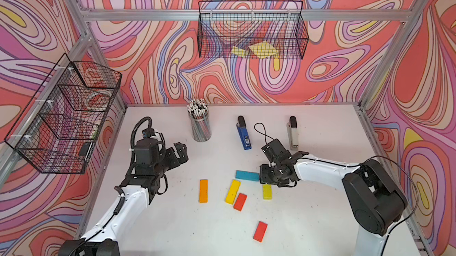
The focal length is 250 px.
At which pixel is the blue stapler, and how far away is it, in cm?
(241, 124), 109.1 cm
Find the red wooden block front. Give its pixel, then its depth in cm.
(258, 235), 83.8 cm
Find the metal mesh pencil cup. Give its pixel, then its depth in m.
(198, 109), 0.956 m
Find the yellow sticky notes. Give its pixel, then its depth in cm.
(264, 50), 92.9 cm
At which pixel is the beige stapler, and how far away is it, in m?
(293, 132), 1.078 m
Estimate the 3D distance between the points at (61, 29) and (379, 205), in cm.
103.7
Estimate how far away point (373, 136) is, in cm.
116.1
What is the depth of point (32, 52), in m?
0.707
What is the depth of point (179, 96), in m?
1.227
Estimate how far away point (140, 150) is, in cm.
65.5
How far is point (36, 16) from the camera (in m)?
0.722
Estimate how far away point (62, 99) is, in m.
0.788
